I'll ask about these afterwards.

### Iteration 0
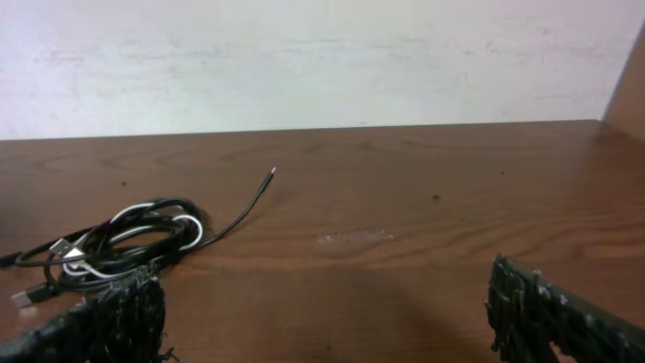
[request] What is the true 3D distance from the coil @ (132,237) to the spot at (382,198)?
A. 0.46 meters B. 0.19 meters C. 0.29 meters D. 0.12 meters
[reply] C

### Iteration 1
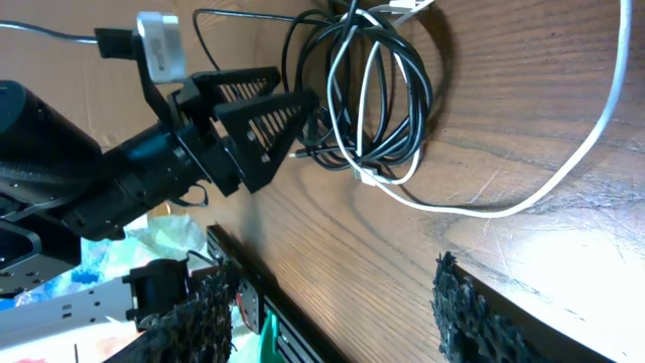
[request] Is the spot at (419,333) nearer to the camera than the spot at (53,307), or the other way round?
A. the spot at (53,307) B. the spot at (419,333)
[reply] B
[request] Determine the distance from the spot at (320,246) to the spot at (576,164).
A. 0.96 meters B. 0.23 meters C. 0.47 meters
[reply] B
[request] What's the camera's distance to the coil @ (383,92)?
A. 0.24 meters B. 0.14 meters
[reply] A
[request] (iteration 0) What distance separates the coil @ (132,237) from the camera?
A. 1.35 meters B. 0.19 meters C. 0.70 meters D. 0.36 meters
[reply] D
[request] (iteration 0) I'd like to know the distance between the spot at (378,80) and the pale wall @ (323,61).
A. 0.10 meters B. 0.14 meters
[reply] A
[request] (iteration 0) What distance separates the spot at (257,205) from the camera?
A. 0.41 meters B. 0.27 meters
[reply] A
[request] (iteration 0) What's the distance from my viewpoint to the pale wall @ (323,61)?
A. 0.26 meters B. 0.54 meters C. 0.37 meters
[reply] B
